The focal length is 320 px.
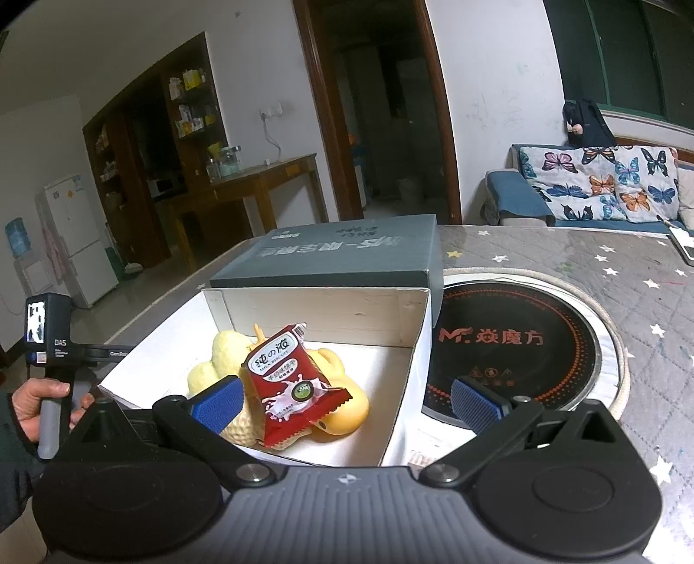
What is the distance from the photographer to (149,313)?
53.2cm

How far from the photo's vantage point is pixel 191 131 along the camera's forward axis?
248.2 centimetres

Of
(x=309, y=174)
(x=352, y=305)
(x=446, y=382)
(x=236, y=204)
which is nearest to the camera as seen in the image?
(x=446, y=382)

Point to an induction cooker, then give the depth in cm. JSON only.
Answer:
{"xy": [520, 342], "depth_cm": 29.5}

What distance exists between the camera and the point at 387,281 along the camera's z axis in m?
0.320

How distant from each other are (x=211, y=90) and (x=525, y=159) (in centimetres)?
243.3

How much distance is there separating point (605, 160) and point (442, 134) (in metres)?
1.083

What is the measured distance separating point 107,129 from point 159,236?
1.579 metres

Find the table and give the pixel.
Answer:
[641, 303]

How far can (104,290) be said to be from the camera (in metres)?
2.946

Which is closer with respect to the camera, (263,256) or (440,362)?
(440,362)

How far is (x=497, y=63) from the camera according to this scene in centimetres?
146.7

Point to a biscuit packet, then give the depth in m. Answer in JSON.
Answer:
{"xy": [288, 385], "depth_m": 0.206}

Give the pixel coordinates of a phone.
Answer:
(682, 242)

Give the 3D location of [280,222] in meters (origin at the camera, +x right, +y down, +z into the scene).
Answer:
(-0.543, -0.625, 2.602)

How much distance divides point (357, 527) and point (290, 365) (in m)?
0.184

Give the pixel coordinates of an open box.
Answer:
(407,347)

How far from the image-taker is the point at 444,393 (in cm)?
26.5

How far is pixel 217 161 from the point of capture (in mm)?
2063

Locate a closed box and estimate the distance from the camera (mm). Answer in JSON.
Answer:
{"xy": [347, 256], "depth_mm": 379}

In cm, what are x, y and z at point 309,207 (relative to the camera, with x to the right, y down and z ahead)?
(-28.2, -70.2, 244.8)

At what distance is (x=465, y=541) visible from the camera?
0.115 ft

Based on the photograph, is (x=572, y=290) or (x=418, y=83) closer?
(x=572, y=290)
